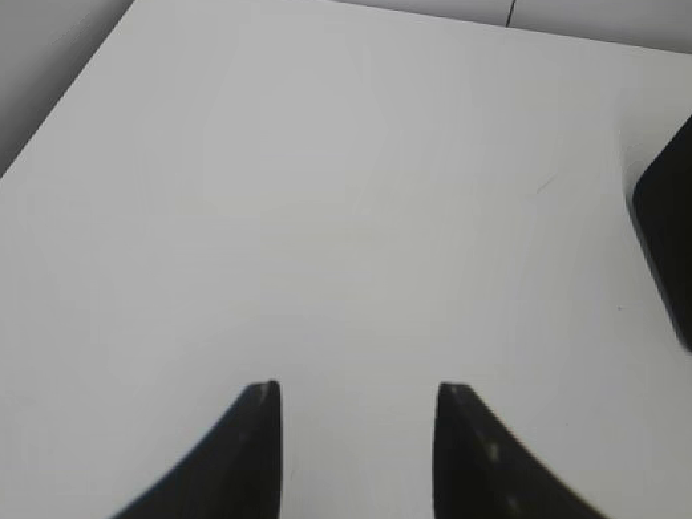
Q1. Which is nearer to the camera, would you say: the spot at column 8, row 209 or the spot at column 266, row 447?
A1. spot at column 266, row 447

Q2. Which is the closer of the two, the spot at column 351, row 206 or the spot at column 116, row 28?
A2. spot at column 351, row 206

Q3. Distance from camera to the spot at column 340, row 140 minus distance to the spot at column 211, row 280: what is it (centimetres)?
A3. 10.0

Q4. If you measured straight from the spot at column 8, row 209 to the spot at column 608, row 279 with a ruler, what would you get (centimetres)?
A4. 40.8

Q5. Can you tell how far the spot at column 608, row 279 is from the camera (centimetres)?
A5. 44.9

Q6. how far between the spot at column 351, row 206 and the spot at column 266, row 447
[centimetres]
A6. 37.6

